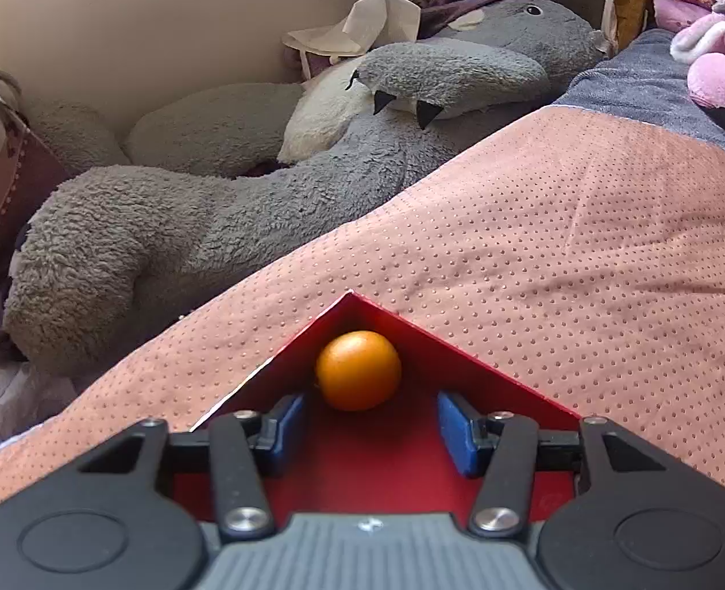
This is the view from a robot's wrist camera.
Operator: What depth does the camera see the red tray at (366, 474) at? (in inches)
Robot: 6.0 in.
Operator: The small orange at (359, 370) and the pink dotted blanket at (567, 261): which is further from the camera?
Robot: The pink dotted blanket.
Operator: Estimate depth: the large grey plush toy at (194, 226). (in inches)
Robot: 23.2 in.
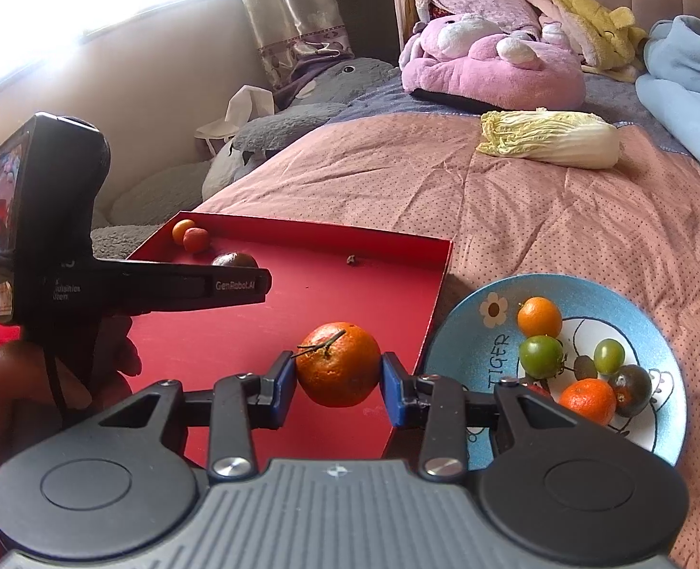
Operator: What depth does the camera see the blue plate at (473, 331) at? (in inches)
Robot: 10.3 in.
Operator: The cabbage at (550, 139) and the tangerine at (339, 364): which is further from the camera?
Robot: The cabbage.
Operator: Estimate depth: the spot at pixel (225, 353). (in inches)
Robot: 11.4 in.
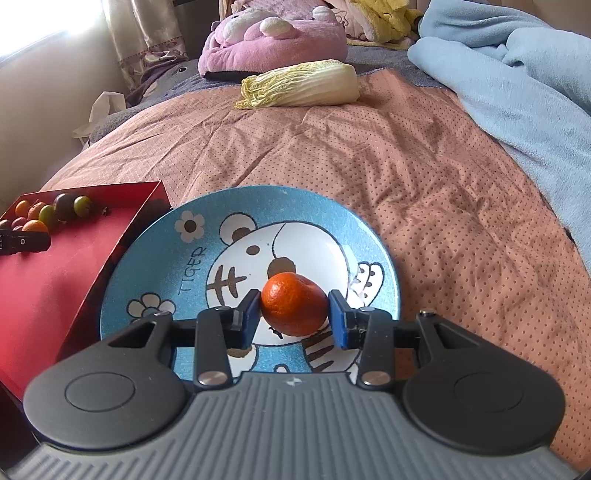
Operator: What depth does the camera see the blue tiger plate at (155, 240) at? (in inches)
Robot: 8.4 in.
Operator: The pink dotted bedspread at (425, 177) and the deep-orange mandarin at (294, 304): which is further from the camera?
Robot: The pink dotted bedspread.
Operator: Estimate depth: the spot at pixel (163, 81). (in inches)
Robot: 43.9 in.
